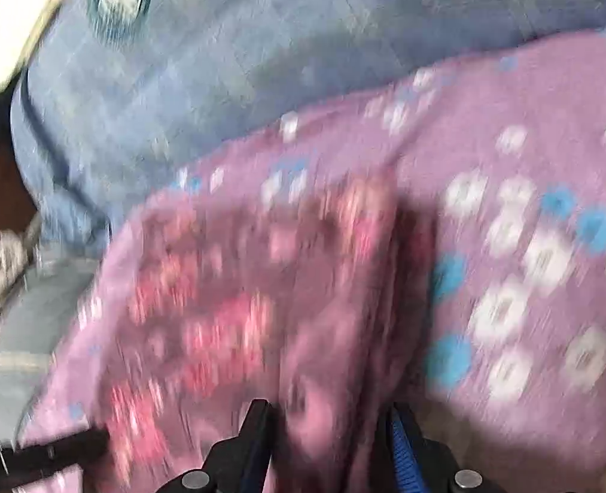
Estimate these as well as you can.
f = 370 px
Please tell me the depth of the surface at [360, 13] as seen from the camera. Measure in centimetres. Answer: 29.3 centimetres
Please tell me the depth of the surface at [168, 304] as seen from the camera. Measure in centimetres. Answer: 20.9 centimetres
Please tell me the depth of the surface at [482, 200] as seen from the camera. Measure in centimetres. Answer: 16.2 centimetres
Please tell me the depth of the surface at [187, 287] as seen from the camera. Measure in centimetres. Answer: 20.9 centimetres
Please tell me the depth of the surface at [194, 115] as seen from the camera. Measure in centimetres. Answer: 42.6 centimetres
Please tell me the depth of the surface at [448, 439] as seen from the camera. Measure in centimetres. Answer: 10.3 centimetres
